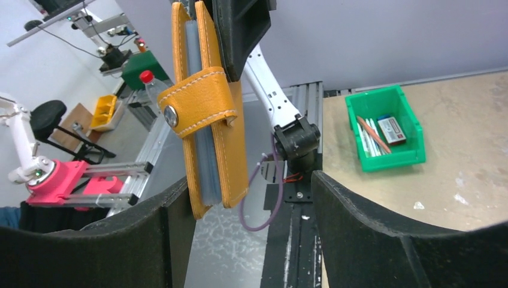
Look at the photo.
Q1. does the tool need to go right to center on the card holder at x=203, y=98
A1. no

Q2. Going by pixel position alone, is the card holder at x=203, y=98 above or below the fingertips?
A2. above

